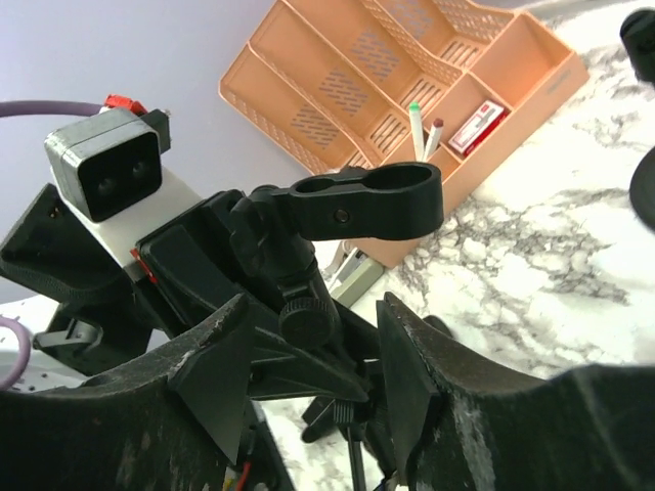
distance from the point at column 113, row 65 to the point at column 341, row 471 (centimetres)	67.4
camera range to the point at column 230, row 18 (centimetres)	67.0
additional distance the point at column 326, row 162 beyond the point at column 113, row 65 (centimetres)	14.3
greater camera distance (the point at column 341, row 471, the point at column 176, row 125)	point at column 176, row 125
